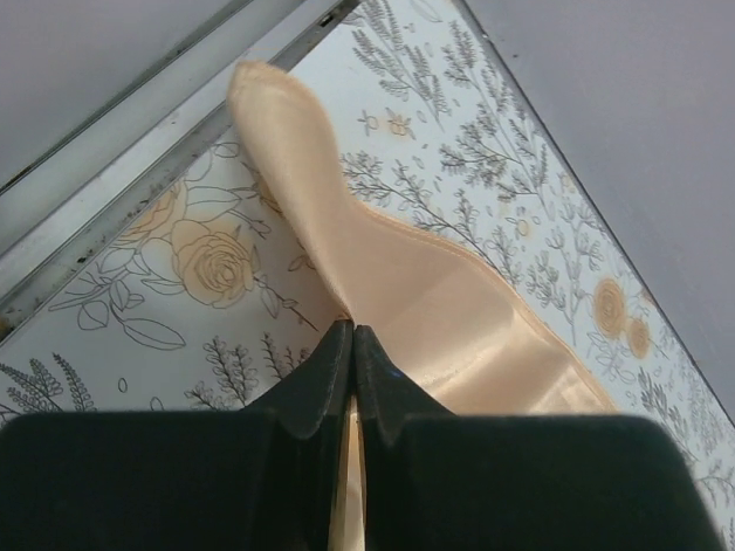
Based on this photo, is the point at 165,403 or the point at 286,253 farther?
the point at 286,253

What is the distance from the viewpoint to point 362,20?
20.8 cm

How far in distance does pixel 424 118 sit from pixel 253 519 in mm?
218

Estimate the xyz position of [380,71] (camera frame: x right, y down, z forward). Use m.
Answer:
(0.006, -0.094, 0.211)

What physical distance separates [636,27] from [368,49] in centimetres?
14.2

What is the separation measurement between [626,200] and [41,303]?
33.5 cm

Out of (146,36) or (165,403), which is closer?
(165,403)

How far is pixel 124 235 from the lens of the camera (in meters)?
0.146

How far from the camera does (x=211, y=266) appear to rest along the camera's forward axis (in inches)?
6.33

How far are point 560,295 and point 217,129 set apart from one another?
208 mm

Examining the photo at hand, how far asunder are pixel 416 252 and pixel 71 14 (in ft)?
0.561

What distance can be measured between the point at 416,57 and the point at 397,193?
7.1cm

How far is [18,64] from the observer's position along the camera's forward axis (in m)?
0.171

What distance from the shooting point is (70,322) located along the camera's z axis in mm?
136

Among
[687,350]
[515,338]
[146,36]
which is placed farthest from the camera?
[687,350]

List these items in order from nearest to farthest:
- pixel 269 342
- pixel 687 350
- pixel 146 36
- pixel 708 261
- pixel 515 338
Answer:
pixel 269 342 < pixel 146 36 < pixel 515 338 < pixel 708 261 < pixel 687 350

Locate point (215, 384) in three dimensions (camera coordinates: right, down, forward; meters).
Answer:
(-0.053, 0.038, 0.158)

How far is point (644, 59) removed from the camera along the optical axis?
24.5cm

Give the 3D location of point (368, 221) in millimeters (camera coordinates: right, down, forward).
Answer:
(0, -22, 191)

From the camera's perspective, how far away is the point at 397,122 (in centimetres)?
21.4

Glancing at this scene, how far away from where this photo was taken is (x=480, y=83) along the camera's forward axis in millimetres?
249

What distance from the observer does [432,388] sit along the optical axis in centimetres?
20.2
